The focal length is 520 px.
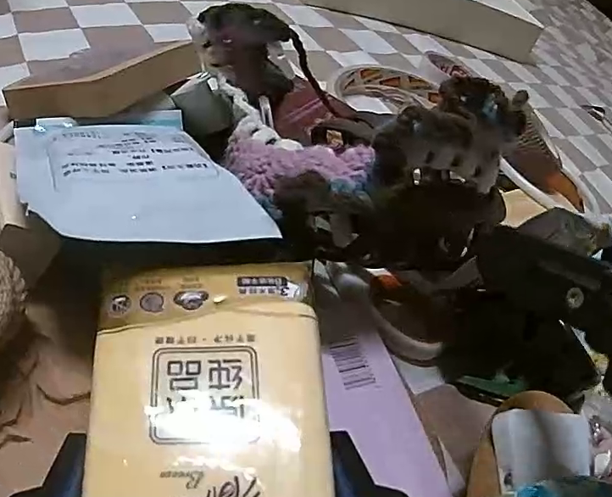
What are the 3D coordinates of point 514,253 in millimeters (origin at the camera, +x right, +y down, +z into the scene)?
(59, 0, 139)

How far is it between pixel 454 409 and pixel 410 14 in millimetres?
378

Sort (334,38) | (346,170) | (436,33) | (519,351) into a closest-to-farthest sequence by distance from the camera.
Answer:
(346,170) < (519,351) < (334,38) < (436,33)

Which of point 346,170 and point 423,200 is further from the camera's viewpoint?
point 423,200

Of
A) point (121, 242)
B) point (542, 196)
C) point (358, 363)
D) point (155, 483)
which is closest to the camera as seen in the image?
point (155, 483)

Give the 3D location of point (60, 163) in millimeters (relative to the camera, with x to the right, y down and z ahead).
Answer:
(-70, -27, 139)

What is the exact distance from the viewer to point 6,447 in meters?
0.107

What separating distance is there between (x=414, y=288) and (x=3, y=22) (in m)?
0.285

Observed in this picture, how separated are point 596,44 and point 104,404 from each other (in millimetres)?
955

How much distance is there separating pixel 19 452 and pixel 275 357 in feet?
0.226

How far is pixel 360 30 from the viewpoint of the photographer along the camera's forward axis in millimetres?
404

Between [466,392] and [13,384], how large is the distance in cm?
15.8

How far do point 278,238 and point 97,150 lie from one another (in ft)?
0.215

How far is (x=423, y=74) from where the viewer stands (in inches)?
13.30

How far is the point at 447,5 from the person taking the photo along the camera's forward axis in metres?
0.440

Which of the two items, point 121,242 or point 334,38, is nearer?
point 121,242

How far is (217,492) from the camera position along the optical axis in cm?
9.2

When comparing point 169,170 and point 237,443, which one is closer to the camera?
point 237,443

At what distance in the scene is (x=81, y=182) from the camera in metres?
0.130

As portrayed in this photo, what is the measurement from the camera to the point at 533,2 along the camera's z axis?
30.60 inches

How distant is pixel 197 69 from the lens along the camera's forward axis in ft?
0.699

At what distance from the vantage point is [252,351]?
0.113 meters

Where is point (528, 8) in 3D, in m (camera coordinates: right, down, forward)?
(0.373, -0.390, 0.726)
